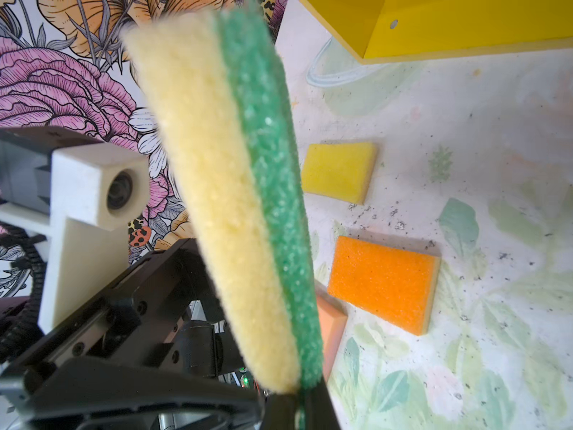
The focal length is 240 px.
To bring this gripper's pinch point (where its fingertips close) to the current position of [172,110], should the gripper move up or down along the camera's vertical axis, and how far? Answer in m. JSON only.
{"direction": "up", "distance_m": 0.076}

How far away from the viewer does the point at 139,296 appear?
0.452 feet

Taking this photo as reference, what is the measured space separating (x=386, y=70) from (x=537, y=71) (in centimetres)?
15.3

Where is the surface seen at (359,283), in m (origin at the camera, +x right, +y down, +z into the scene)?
(0.082, 0.073, 0.262)

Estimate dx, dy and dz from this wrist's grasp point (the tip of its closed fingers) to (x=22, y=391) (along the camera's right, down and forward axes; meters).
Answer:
(-0.104, 0.007, 0.001)

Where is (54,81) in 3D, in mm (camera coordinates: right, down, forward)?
(-392, -211, 444)

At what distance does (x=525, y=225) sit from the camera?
0.582 feet

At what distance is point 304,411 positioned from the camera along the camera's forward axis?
0.209ft

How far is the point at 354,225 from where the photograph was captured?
11.98 inches

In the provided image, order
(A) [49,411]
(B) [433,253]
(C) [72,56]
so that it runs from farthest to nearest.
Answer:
(C) [72,56]
(B) [433,253]
(A) [49,411]

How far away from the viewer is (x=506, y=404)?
0.166 metres

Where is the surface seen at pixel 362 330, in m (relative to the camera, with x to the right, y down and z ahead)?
(0.090, 0.127, 0.269)

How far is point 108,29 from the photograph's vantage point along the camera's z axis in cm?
45.9

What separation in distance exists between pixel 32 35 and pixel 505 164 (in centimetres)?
66.1

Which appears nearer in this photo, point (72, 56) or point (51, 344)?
point (51, 344)

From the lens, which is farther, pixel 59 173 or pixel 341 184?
pixel 341 184

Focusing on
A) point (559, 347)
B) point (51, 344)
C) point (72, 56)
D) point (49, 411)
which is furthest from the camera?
point (72, 56)

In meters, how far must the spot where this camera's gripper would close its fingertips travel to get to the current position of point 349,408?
0.243

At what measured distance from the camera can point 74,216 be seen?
0.104m

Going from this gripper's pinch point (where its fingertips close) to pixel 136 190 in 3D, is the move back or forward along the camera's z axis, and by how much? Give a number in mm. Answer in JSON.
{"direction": "forward", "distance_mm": 36}

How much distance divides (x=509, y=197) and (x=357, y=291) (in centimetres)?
15.8

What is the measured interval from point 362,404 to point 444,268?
168 mm

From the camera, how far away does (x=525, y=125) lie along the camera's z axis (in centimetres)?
19.0

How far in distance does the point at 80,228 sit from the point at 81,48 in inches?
19.88

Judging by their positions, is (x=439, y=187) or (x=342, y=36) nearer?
(x=439, y=187)

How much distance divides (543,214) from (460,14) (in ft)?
0.640

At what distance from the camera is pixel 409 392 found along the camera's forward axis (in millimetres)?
220
